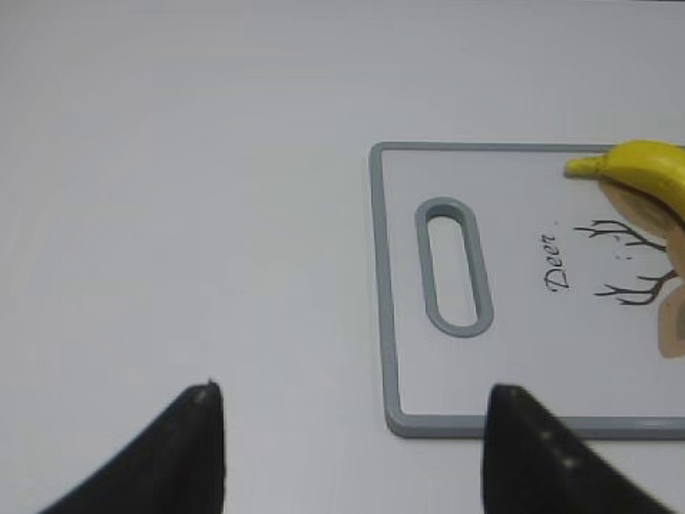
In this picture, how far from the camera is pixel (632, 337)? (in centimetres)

41.5 cm.

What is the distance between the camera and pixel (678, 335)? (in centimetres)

41.6 cm.

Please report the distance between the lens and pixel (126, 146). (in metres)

0.523 m.

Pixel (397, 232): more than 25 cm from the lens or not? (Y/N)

Y.

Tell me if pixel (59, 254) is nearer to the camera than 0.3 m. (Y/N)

N.

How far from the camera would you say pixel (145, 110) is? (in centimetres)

55.1 cm.

